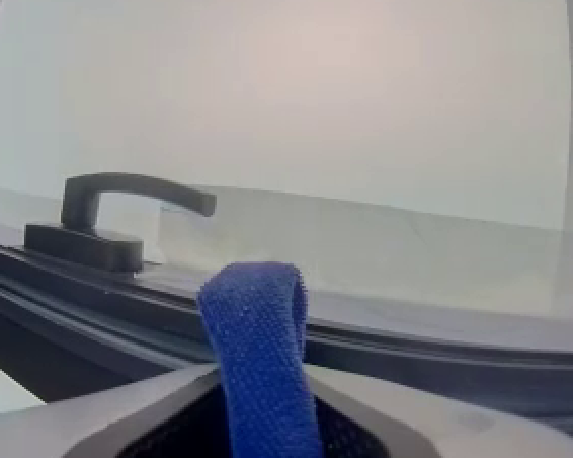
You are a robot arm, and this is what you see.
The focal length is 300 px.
<question>Tell me how far into the scene the spot at pixel 29,31 sits, measured from the camera. Answer in inches. No need to be exact.</question>
<answer>10</answer>
<question>What's the camera's distance to the spot at pixel 343,335? Answer in inches. No need to be exact.</question>
<answer>5</answer>
<question>what is distance of the spot at pixel 482,236 to the camera
Answer in inches. No need to be exact.</question>
<answer>6</answer>
<question>Which is nearer to the camera, would you say: the spot at pixel 486,98 or the spot at pixel 488,404?</question>
<answer>spot at pixel 488,404</answer>
<question>how far between the spot at pixel 482,236 and the spot at pixel 343,335
Answer in inches. No need to be exact.</question>
<answer>4</answer>
<question>what depth is the spot at pixel 403,304 at
Answer in inches. No need to be exact.</question>
<answer>7</answer>
<question>need distance the spot at pixel 488,404 to the spot at pixel 403,304
Answer in inches. No need to be exact.</question>
<answer>3</answer>
